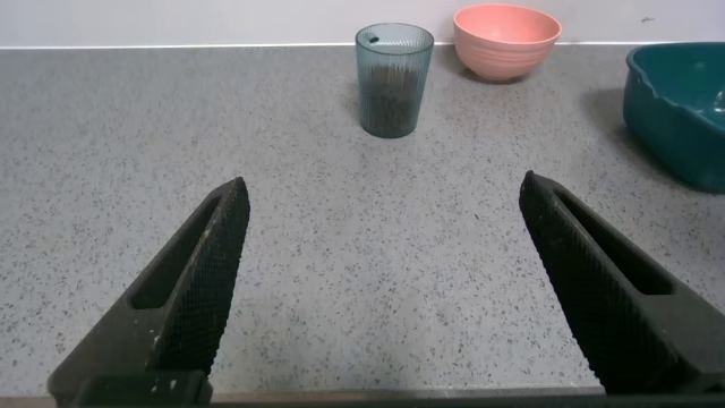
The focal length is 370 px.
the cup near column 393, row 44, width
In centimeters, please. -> Side to side, the width of the cup near column 393, row 44 is about 7.3 cm.
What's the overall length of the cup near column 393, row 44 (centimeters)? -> The length of the cup near column 393, row 44 is about 13.2 cm.
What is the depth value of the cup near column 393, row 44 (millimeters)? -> Seen from the camera, the cup near column 393, row 44 lies at a depth of 433 mm.
